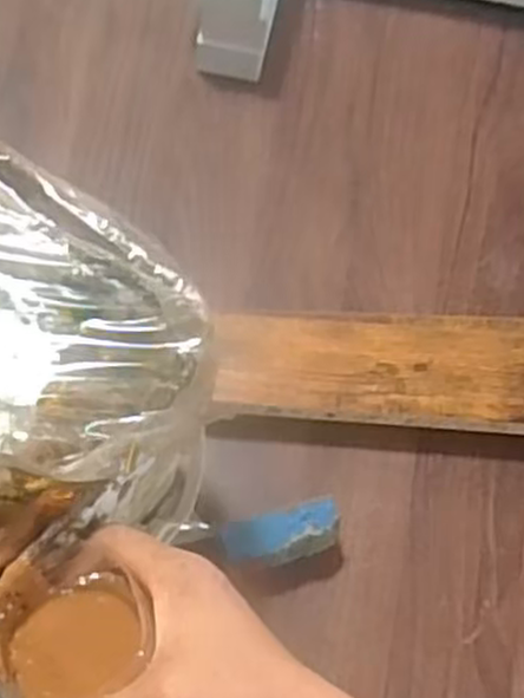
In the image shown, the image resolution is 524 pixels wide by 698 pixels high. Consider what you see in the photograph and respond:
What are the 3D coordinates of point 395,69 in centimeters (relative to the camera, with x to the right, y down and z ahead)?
(9.4, -19.7, 72.3)

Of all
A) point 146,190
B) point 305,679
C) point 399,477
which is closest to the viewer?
point 305,679

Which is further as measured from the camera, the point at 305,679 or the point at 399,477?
the point at 399,477

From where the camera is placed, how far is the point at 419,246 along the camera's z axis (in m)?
0.654

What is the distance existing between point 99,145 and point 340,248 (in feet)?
0.615

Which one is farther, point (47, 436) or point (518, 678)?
point (518, 678)

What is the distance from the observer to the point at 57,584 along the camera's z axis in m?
0.362

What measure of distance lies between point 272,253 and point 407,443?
0.533ft

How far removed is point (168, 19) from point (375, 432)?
360 mm

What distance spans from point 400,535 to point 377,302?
164mm

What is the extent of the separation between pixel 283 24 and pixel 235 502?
0.376 meters

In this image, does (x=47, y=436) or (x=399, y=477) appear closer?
(x=47, y=436)

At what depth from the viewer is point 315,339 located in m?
0.574

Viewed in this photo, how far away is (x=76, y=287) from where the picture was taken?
402 millimetres

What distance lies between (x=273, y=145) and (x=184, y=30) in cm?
11.9

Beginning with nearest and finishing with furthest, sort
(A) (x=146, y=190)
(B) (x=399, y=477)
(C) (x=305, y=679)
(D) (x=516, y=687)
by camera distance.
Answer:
(C) (x=305, y=679)
(D) (x=516, y=687)
(B) (x=399, y=477)
(A) (x=146, y=190)

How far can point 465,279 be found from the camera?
2.127 ft

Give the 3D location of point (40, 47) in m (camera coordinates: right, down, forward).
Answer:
(-0.168, -0.218, 0.705)

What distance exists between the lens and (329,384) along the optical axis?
0.557m

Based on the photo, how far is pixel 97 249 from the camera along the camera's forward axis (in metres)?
0.407

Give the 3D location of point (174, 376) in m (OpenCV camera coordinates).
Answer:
(-0.038, 0.012, 0.382)

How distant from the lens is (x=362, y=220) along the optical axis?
2.156 feet

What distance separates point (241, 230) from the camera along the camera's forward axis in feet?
2.123
